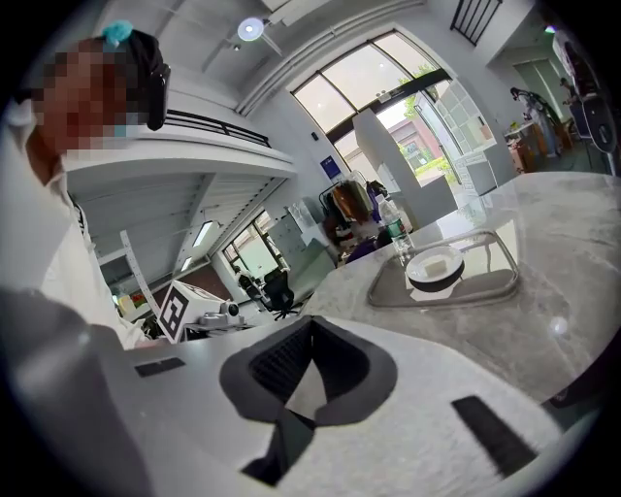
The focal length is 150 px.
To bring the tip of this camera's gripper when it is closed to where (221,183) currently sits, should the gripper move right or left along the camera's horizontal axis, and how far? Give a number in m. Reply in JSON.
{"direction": "left", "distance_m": 1.727}

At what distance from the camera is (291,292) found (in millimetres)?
2643

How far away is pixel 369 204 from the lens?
266.1 cm

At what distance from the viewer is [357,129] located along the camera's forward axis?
1.611 metres

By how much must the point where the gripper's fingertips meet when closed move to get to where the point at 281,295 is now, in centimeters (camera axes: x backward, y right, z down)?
(-233.8, -53.5, 86.1)

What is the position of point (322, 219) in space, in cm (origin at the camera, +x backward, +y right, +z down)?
(-332.7, 22.3, -53.9)

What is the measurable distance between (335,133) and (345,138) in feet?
0.914

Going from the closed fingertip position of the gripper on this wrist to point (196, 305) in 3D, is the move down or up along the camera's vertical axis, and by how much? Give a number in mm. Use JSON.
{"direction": "down", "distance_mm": 24}

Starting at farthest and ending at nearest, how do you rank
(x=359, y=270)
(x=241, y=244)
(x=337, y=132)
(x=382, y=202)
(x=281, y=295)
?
(x=241, y=244)
(x=337, y=132)
(x=281, y=295)
(x=359, y=270)
(x=382, y=202)

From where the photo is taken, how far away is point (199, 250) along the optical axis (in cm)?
446.2

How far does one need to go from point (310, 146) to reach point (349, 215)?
6.305ft

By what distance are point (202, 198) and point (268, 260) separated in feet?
10.079

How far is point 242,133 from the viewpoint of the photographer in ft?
8.333

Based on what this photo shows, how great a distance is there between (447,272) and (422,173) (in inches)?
157.87

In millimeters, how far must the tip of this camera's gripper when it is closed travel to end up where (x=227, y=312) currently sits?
147

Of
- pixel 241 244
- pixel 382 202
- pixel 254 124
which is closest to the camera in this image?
pixel 382 202

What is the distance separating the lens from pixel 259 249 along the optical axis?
484.9 cm

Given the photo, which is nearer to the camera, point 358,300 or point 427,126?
point 358,300

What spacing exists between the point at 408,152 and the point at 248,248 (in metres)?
5.672

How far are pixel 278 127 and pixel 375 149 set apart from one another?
295.9 centimetres

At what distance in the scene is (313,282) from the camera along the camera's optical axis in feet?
10.309

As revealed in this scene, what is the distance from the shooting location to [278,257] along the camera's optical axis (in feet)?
15.354

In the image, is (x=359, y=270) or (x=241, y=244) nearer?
(x=359, y=270)

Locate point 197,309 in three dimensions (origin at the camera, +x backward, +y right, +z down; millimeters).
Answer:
(-145, -143, 82)

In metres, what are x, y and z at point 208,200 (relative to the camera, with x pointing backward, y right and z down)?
(-2.558, -2.139, -0.875)

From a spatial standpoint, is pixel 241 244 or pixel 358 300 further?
pixel 241 244

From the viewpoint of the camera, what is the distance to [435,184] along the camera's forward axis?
1.342 m
